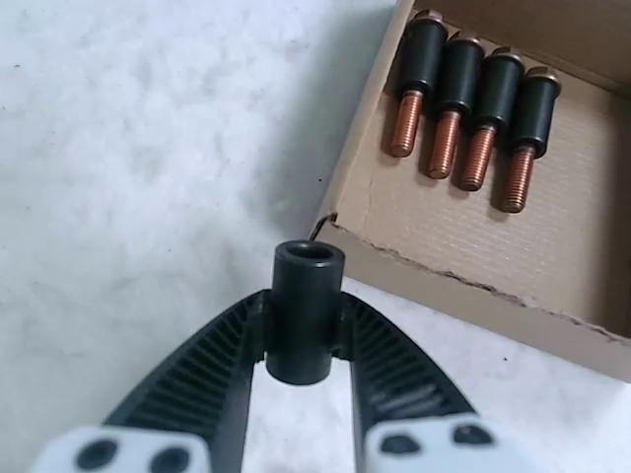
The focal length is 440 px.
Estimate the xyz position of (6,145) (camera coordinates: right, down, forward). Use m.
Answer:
(-0.126, -0.036, 0.175)

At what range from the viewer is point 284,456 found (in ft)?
0.510

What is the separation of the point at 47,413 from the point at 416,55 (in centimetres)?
20.2

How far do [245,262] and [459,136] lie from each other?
0.376 ft

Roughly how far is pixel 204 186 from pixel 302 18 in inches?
3.99

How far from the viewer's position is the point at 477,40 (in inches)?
8.15

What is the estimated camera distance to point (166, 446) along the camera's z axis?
7.2 centimetres

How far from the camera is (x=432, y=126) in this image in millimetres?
207

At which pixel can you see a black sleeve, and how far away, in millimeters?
[305, 340], 122 millimeters

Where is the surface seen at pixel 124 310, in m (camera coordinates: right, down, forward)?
(-0.073, 0.027, 0.163)

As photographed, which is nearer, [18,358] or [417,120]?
[18,358]

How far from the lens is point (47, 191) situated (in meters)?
0.172

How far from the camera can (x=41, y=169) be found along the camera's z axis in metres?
0.174

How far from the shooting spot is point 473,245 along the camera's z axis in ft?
0.634

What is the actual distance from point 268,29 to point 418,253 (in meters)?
0.128

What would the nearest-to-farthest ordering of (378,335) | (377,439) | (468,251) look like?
(377,439) → (378,335) → (468,251)

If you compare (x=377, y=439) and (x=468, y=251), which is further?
(x=468, y=251)

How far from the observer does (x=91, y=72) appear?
0.191 metres
